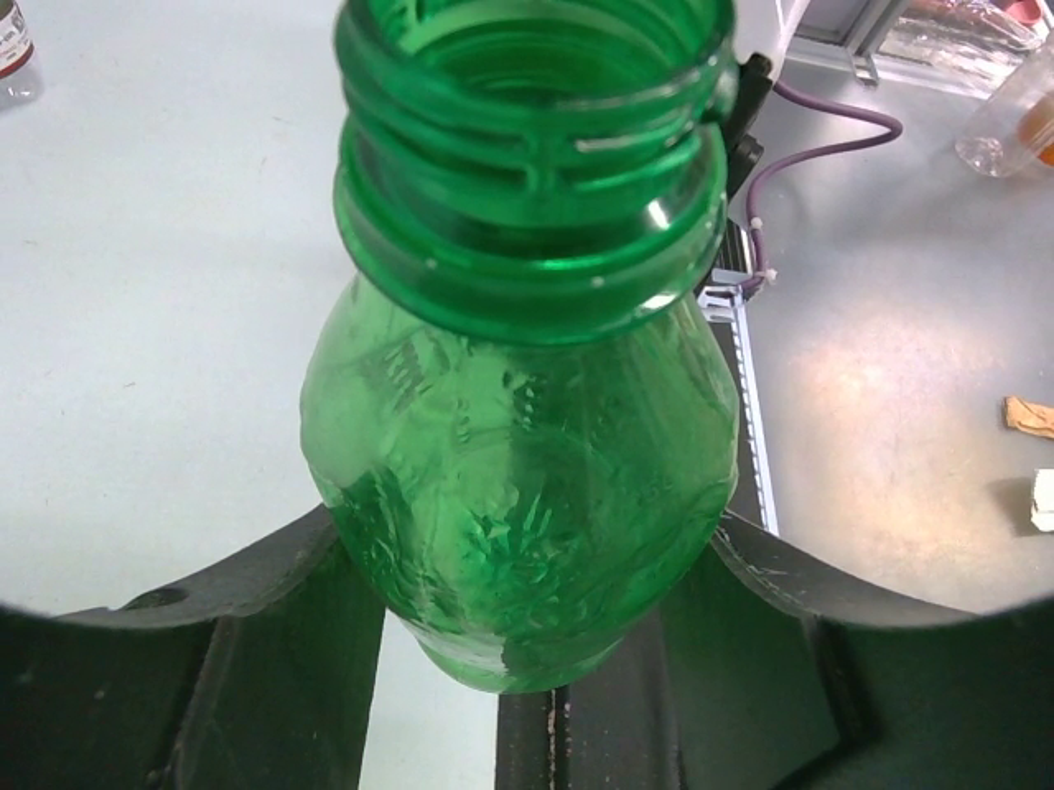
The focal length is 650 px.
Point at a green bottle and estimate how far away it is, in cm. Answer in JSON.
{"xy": [517, 404], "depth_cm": 7.6}
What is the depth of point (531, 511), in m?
0.082
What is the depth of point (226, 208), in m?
0.411
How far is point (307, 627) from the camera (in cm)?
8.5
